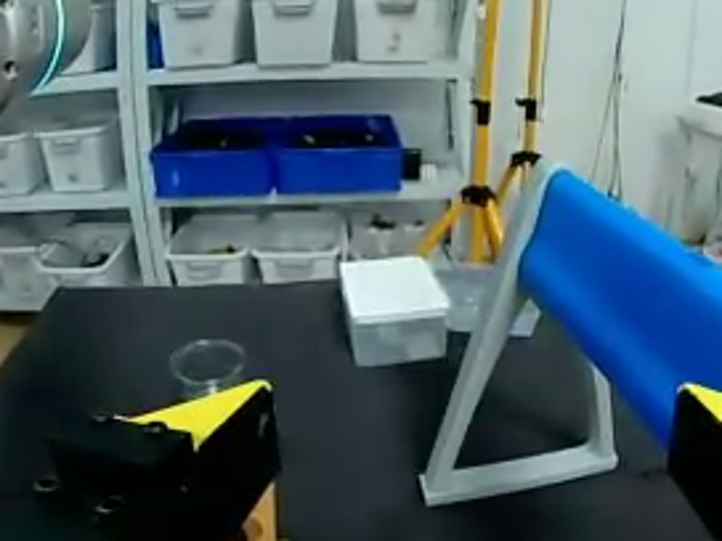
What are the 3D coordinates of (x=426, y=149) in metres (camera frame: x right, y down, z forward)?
(0.275, -0.519, 2.357)

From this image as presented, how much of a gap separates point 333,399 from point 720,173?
2.616m

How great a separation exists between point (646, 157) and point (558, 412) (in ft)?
7.988

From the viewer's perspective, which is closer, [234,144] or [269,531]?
[269,531]

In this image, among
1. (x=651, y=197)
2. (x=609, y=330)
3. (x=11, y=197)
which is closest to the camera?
(x=609, y=330)

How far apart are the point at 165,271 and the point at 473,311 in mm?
1617

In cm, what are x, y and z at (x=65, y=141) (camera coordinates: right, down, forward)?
(-108.1, -40.9, 177.1)

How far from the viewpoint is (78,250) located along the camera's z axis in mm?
2031

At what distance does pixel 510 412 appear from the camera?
1.675 ft

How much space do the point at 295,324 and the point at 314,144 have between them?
57.13 inches

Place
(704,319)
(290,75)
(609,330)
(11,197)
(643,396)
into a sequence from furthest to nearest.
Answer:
(11,197)
(290,75)
(609,330)
(643,396)
(704,319)

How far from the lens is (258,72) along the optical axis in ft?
5.507

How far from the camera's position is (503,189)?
2.059m

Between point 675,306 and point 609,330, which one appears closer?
point 675,306

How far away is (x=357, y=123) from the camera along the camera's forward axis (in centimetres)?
222.1

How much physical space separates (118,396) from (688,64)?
2799 millimetres

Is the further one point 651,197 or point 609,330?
point 651,197

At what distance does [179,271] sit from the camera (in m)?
1.928

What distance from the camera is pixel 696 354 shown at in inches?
6.86

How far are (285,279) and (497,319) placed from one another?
1.645 m

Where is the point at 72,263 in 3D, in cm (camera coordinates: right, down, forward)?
(-112.7, 0.9, 197.5)

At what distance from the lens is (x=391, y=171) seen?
180.7 cm

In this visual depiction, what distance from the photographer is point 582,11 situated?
2.161m
